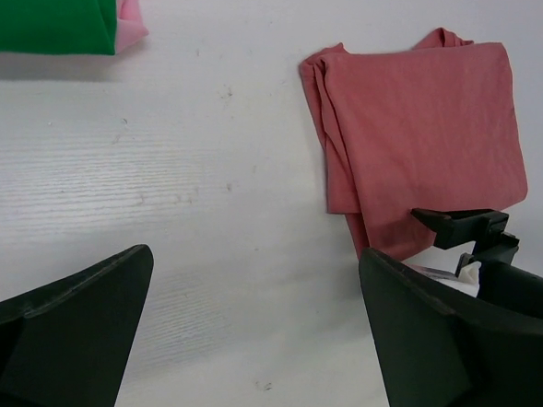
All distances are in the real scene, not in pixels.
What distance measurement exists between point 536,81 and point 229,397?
60.2 cm

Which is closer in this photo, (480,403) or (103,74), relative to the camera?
(480,403)

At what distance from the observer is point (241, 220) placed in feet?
1.09

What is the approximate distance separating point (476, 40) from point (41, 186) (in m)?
0.54

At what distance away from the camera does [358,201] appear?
36.5 cm

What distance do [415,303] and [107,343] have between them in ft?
0.30

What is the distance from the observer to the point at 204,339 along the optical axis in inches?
12.23

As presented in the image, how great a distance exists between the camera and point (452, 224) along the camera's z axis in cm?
27.6

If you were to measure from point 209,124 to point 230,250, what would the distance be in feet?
0.37

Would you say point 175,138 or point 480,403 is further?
point 175,138

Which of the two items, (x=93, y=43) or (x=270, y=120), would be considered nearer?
(x=93, y=43)

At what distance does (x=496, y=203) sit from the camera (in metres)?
0.44

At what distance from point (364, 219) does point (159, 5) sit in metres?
0.27

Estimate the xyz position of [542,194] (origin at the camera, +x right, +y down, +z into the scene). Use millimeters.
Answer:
(404, -13, 534)

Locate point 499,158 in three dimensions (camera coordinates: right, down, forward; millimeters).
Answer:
(279, -55, 441)

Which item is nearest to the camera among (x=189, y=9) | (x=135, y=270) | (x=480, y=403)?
(x=480, y=403)

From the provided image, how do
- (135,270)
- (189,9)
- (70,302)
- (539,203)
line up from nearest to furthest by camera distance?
(70,302)
(135,270)
(189,9)
(539,203)

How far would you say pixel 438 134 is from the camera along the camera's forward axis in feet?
1.33

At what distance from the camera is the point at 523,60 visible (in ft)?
1.73

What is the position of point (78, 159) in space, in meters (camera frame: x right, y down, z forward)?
(-0.149, -0.034, 0.277)

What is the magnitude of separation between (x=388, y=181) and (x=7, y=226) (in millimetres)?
337

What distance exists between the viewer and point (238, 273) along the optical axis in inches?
12.88

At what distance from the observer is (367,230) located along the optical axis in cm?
36.4
